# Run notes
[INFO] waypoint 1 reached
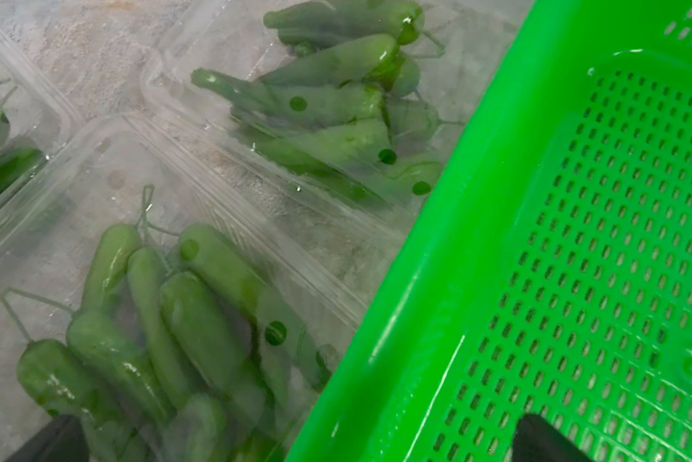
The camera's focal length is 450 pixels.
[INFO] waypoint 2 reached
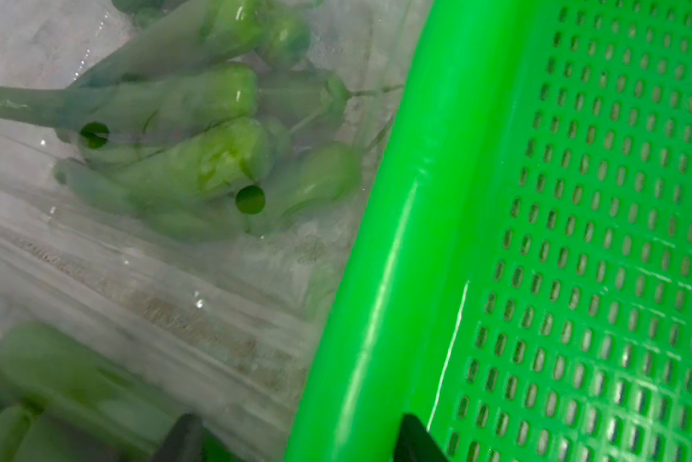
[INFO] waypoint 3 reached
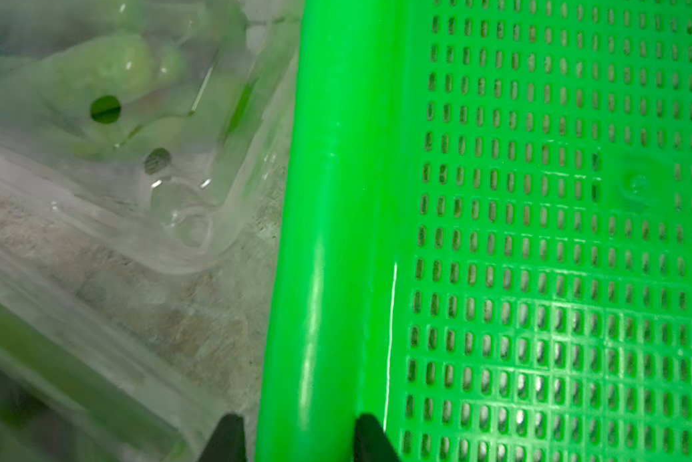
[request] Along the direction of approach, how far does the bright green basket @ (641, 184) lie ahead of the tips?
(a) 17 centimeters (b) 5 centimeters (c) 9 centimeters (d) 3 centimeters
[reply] (c)
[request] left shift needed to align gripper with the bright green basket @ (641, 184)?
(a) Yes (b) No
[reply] (b)
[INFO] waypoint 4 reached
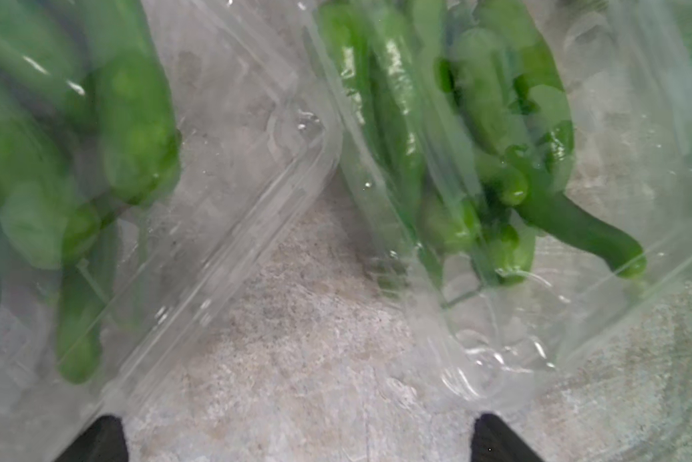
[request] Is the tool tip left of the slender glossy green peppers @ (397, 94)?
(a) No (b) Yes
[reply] (b)
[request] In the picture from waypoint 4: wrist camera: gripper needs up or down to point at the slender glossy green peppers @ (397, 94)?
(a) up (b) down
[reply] (a)
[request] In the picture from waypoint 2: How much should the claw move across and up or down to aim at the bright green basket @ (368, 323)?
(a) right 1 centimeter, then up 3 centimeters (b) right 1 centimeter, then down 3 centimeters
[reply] (a)
